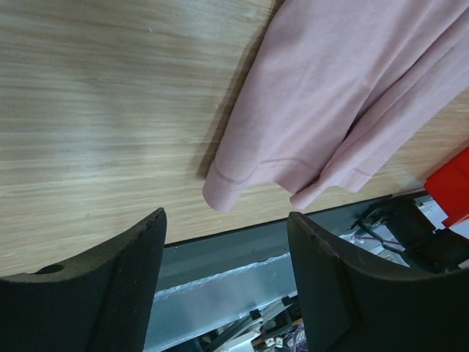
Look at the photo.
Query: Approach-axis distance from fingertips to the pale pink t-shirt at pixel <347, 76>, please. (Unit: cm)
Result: Approx. 8.2 centimeters.
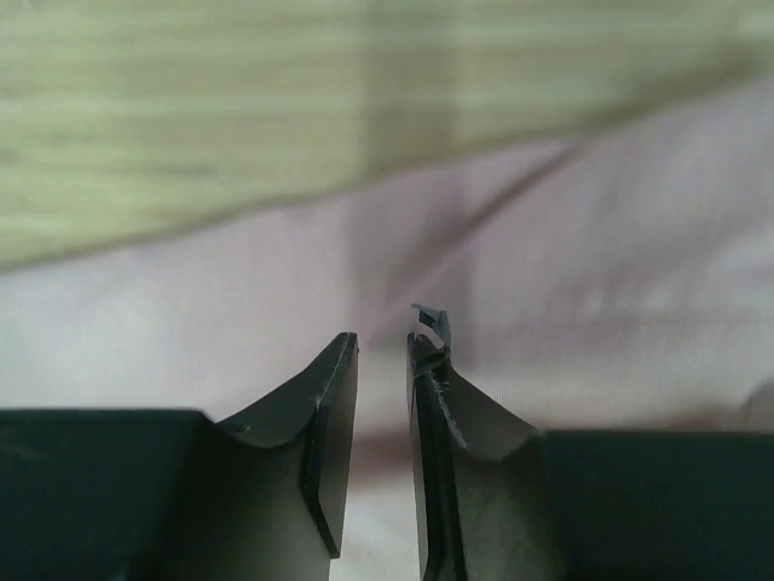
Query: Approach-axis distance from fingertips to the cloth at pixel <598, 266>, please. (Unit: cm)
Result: Approx. 1.8 centimeters.
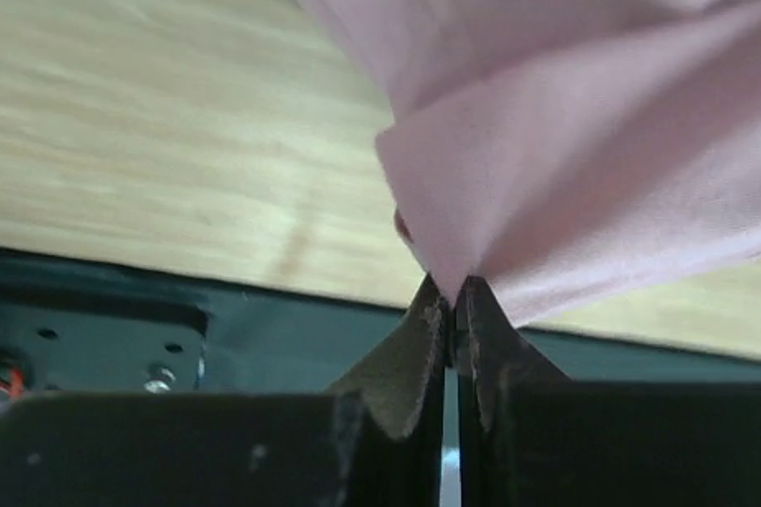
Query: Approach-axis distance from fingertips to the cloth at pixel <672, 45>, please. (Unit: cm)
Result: Approx. 4.6 centimeters.
